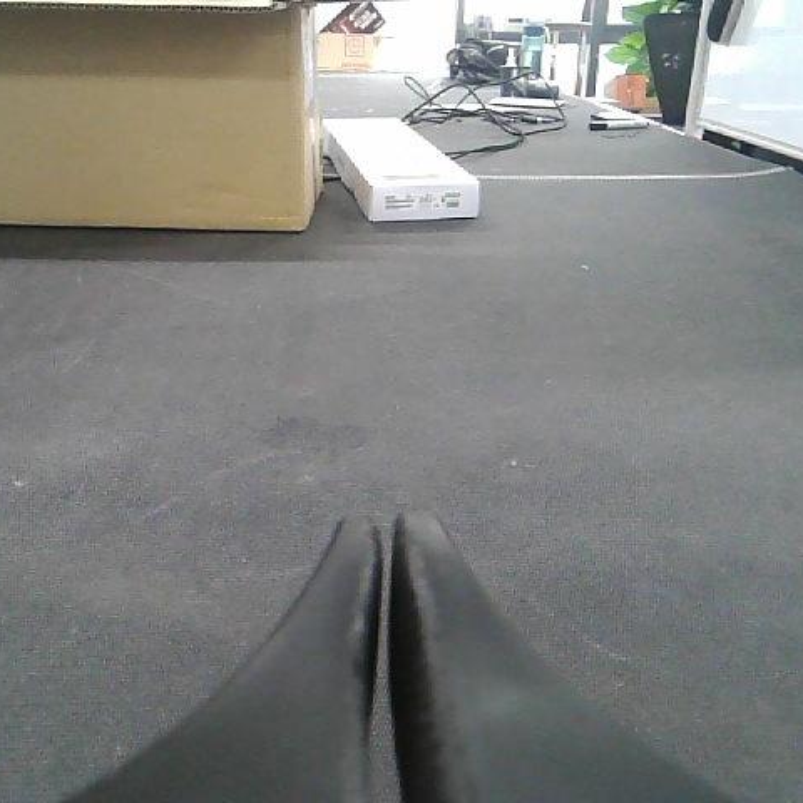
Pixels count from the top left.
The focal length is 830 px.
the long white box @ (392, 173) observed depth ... 1.073 metres
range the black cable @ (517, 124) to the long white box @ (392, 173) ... 0.878 metres
